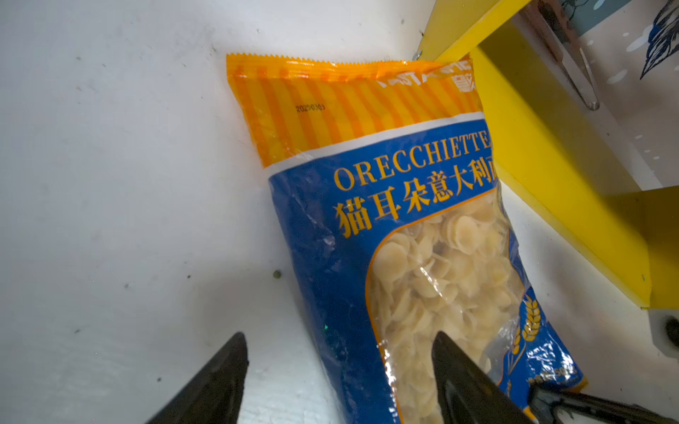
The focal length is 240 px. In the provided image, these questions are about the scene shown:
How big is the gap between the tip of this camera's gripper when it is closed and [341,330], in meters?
0.02

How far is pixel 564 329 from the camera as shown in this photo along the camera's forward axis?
0.26 m

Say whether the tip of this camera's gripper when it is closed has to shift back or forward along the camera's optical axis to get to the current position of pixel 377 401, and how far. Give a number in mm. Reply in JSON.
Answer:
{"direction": "forward", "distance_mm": 22}

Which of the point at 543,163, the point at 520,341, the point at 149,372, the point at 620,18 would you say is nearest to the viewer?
the point at 149,372

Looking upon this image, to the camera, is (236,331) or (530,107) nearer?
(236,331)

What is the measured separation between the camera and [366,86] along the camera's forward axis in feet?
0.47

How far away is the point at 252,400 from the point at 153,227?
0.309ft

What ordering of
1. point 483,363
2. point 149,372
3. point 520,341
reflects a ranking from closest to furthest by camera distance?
point 149,372 < point 483,363 < point 520,341

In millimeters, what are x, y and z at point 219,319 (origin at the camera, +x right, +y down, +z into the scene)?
(-60, 53, 121)

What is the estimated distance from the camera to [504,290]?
0.15 meters

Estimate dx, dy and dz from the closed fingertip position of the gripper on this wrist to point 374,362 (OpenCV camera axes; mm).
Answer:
(19, 20, 22)

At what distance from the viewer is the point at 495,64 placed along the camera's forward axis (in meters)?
0.27

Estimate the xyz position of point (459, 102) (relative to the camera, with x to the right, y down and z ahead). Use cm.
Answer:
(8.0, -6.4, 15.6)

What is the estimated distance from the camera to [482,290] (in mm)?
144

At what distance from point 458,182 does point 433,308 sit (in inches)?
2.76

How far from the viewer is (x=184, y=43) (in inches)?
5.32

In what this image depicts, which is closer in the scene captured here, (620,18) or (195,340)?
(195,340)

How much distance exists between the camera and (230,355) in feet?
0.27

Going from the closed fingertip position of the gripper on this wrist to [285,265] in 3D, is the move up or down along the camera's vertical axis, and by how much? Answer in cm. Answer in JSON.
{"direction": "up", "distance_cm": 1.9}

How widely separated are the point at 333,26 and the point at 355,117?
0.10m

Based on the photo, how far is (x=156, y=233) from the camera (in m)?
0.12

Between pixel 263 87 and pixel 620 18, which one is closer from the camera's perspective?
pixel 263 87

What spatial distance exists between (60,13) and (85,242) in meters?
0.10

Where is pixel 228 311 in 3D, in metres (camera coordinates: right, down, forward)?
(-0.056, 0.050, 0.123)

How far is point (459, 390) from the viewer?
0.243ft

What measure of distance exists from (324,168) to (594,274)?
405 millimetres

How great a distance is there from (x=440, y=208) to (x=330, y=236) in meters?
0.07
